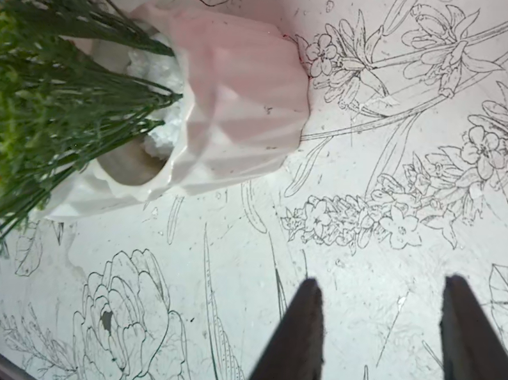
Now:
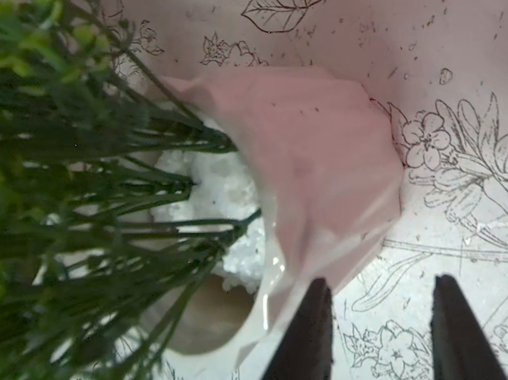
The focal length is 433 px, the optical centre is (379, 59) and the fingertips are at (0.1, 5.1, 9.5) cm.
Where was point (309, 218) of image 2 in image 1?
[217, 80]
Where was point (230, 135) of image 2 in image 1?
[167, 43]
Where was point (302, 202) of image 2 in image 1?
[211, 69]
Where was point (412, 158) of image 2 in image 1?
[314, 70]
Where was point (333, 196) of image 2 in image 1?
[239, 74]
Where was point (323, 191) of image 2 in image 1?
[228, 68]
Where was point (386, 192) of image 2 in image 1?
[290, 89]
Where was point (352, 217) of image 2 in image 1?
[256, 91]
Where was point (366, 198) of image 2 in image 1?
[270, 85]
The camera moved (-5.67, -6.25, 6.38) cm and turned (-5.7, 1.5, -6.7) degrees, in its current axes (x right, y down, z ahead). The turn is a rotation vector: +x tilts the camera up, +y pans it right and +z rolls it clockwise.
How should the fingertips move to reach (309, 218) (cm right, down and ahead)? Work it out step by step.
Match in image 1: (217, 80)
Lens distortion: small
Without the rotation = (217, 80) rotated by (5.7, -1.5, 6.7) degrees = (205, 17)
Disparity in y = 17 - 218 = -201 px
Pixels from centre = 17 - 59 = -42 px
Depth = (focal length · move down - pixels from centre · move ahead) / disparity = (433 · (-6.25) - (-42) · 6.38) / (-201) = (-2706.25 - (-267.96)) / (-201) = -2438.29 / (-201) = 12.1 cm
Right of the camera ≈ -2.0 cm
Down from the camera ≈ 4.2 cm
From the fingertips = (right, down, depth) - fingertips = (-2.0, 4.2, 12.1) - (0.1, 5.1, 9.5) = (-2.1, -0.9, 2.6) cm
If I closed now, would that point be between the fingertips? no
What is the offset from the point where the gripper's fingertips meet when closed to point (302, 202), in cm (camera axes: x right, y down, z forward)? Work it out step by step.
Match in image 1: (211, 69)
Lens distortion: small
Without the rotation = (211, 69) rotated by (5.7, -1.5, 6.7) degrees = (199, 5)
Disparity in y = 5 - 202 = -197 px
Pixels from centre = 5 - 59 = -54 px
Depth = (focal length · move down - pixels from centre · move ahead) / disparity = (433 · (-6.25) - (-54) · 6.38) / (-197) = (-2706.25 - (-344.52)) / (-197) = -2361.73 / (-197) = 12.0 cm
Right of the camera ≈ -2.1 cm
Down from the camera ≈ 3.7 cm
From the fingertips = (right, down, depth) - fingertips = (-2.1, 3.7, 12.0) - (0.1, 5.1, 9.5) = (-2.2, -1.4, 2.5) cm
If I closed now, would that point be between the fingertips? no
